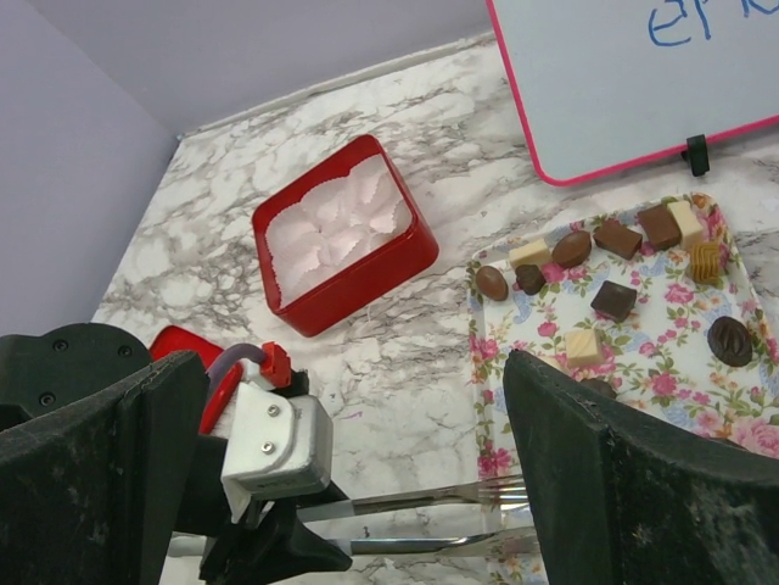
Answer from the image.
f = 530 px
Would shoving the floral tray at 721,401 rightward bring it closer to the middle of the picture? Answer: no
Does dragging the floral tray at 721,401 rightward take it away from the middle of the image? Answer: yes
